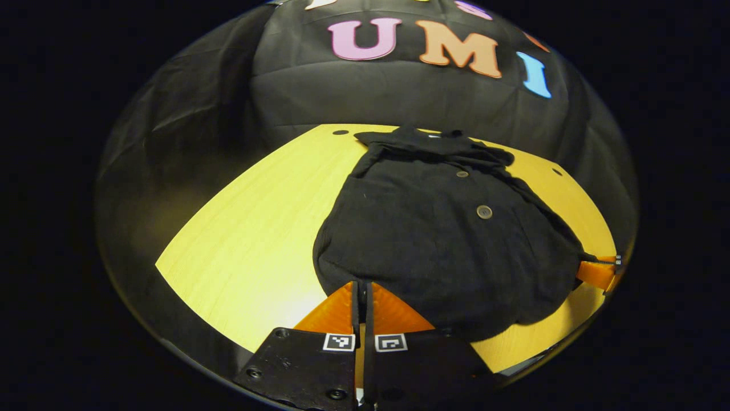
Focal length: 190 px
Question: between the spot at (418, 301) and the black buttoned garment near (434, 239) which is further from camera
1. the black buttoned garment near (434, 239)
2. the spot at (418, 301)
Answer: 1.

Question: The black buttoned garment near (434, 239) and the yellow wooden table near (257, 228): distance?
1. 48.5 centimeters
2. 25.1 centimeters
3. 6.7 centimeters
4. 13.0 centimeters
Answer: 2.

Question: The yellow wooden table near (257, 228) is how far from the camera?
1. 23.8 centimeters
2. 10.9 centimeters
3. 5.0 centimeters
4. 52.2 centimeters
Answer: 1.

Question: How far away does the spot at (408, 165) sit from the point where this was shot?
1. 36.0 centimeters
2. 62.9 centimeters
Answer: 1.

Question: nearer the camera? the spot at (236, 213) or the spot at (424, 111)
1. the spot at (236, 213)
2. the spot at (424, 111)
Answer: 1.

Question: From where this photo was taken, how far away is the spot at (268, 321)?
1. 9.5 centimeters
2. 18.6 centimeters
3. 6.8 centimeters
4. 13.3 centimeters
Answer: 4.

